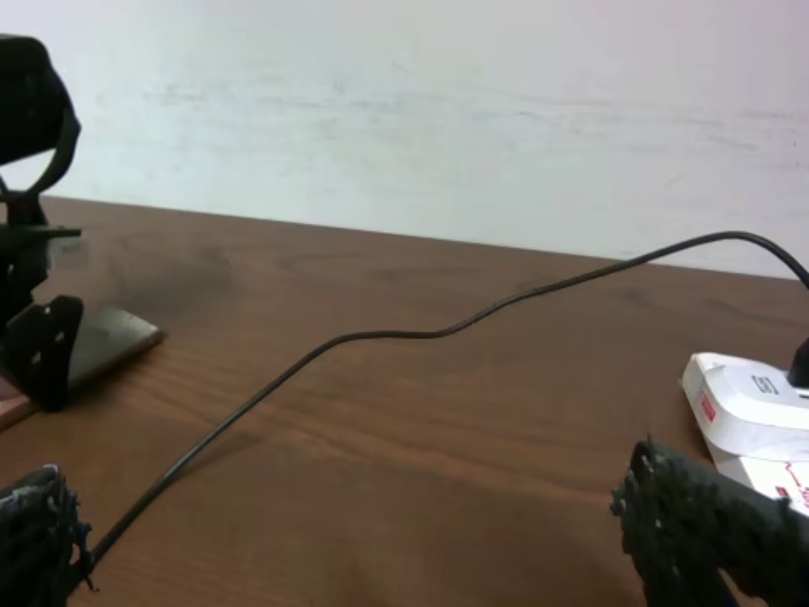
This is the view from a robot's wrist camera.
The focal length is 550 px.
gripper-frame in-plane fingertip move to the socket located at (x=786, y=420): Right by 23 cm, then down by 10 cm.
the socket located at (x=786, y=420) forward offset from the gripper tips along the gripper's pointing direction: 16 cm.
